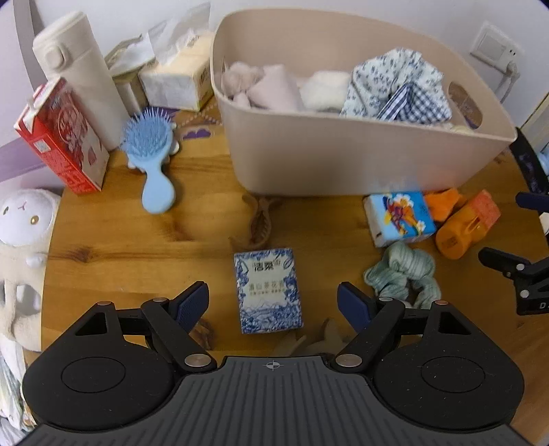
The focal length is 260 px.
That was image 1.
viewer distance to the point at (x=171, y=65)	240mm
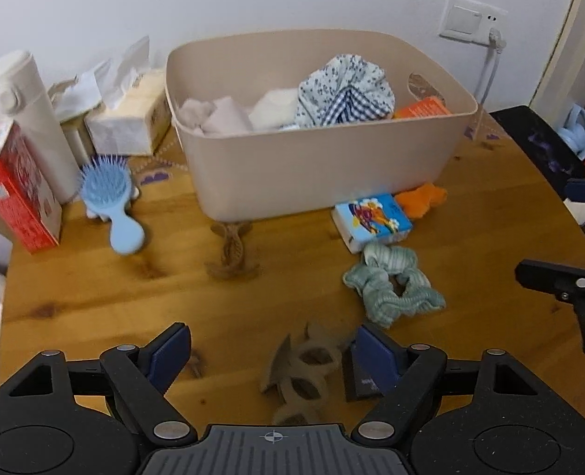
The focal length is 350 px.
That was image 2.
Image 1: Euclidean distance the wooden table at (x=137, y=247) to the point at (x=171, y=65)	209mm
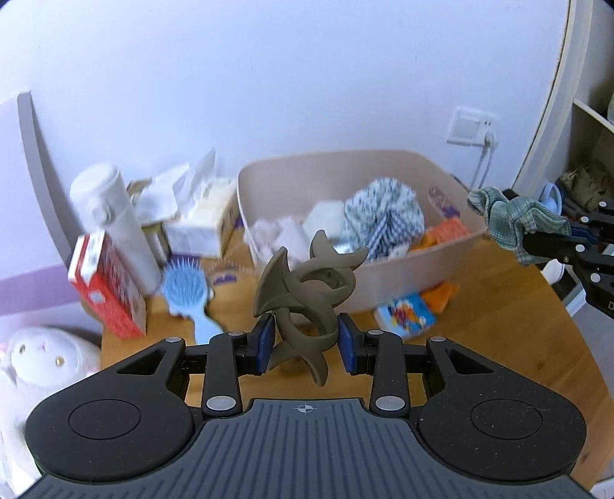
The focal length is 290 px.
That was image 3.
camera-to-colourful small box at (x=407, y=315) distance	330mm
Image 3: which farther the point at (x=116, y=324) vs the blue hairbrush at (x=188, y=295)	The blue hairbrush at (x=188, y=295)
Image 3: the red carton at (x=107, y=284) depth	232mm
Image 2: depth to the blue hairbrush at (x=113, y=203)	315mm
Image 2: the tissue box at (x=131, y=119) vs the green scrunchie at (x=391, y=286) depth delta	56mm
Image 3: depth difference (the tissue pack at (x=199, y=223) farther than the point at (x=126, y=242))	80mm
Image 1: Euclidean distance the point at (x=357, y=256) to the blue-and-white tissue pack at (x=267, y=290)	92mm
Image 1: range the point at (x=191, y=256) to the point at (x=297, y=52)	271mm
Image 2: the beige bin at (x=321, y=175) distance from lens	293mm
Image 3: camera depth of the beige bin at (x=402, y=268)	282mm
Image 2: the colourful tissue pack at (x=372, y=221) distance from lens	324mm
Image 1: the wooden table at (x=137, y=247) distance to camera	222mm
